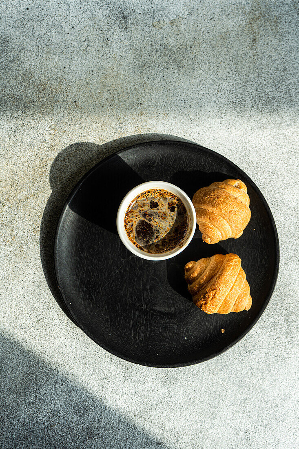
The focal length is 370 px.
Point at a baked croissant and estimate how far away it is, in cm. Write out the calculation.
Position in the image: (218, 283)
Edge pixels: (187, 264), (250, 304)
Span in the image = sqrt((250 - 187)^2 + (304 - 264)^2) = 75 px
Physical span ≈ 7.8 cm
Depth = focal length * physical span / span in the image = 370 * 7.8 / 75 = 38.5 cm
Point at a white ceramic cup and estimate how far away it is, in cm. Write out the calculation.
Position in the image: (127, 204)
Edge pixels: (121, 241), (187, 196)
Span in the image = sqrt((187 - 121)^2 + (241 - 196)^2) = 80 px
Physical span ≈ 7.7 cm
Depth = focal length * physical span / span in the image = 370 * 7.7 / 80 = 35.6 cm
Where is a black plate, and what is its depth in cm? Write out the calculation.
Position in the image: (147, 286)
Edge pixels: (120, 152), (189, 363)
Span in the image = sqrt((189 - 120)^2 + (363 - 152)^2) = 222 px
Physical span ≈ 24.5 cm
Depth = focal length * physical span / span in the image = 370 * 24.5 / 222 = 40.8 cm
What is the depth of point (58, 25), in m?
0.457
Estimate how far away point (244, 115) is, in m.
0.457
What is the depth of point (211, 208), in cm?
38.3
